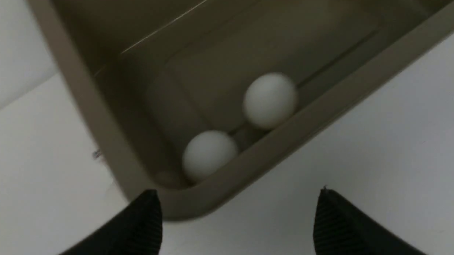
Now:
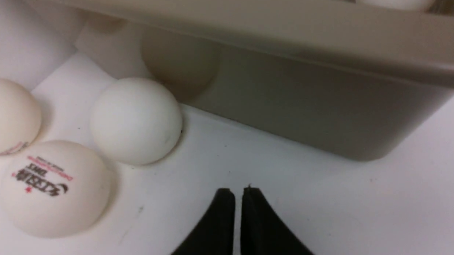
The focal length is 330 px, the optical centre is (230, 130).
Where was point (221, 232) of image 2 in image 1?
on the gripper
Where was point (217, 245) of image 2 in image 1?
on the gripper
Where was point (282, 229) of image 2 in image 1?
on the gripper
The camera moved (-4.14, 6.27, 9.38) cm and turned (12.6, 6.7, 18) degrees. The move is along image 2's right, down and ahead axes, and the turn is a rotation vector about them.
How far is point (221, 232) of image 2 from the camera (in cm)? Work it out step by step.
Same point in image 1: it moves with the camera, so can't triangulate
Depth by eye ~ 8.6 cm
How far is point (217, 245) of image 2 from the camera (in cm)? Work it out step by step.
Same point in image 1: it moves with the camera, so can't triangulate
Depth by eye ~ 8.0 cm
